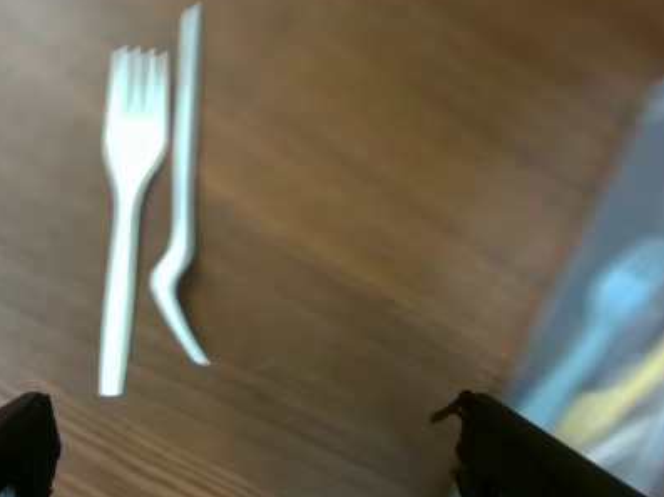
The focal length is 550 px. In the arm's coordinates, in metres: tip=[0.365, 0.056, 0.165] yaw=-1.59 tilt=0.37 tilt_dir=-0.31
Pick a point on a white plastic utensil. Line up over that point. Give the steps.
White plastic utensil: pixel (178, 258)
Spot straight below the gripper: (220, 257)
Error right in the picture ≈ -0.021 m
Error up in the picture ≈ 0.001 m
Picture right, in the arm's axes = (cos(yaw), sin(yaw)) = (cos(-1.59), sin(-1.59)) = (-0.019, -1.000)
Picture up, in the arm's axes = (-sin(yaw), cos(yaw)) = (1.000, -0.019)
Move = error right × picture right + error up × picture up = -0.021 × (-0.019, -1.000) + 0.001 × (1.000, -0.019) = (0.001, 0.021) m
Target = tip + move = (0.365, 0.056) + (0.001, 0.021) = (0.366, 0.077) m
Distance to move = √(0.001² + 0.021²) = 0.021 m
Lined up before the move (within 0.02 m)? 0.021 ≥ 0.02, so no
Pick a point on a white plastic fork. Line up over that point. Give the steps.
White plastic fork: pixel (136, 106)
Spot straight below the gripper: (220, 257)
Error right in the picture ≈ -0.040 m
Error up in the picture ≈ 0.073 m
Picture right, in the arm's axes = (cos(yaw), sin(yaw)) = (cos(-1.59), sin(-1.59)) = (-0.019, -1.000)
Picture up, in the arm's axes = (-sin(yaw), cos(yaw)) = (1.000, -0.019)
Move = error right × picture right + error up × picture up = -0.040 × (-0.019, -1.000) + 0.073 × (1.000, -0.019) = (0.074, 0.039) m
Target = tip + move = (0.365, 0.056) + (0.074, 0.039) = (0.439, 0.095) m
Distance to move = √(0.074² + 0.039²) = 0.084 m
Lined up before the move (within 0.02 m)? 0.084 ≥ 0.02, so no
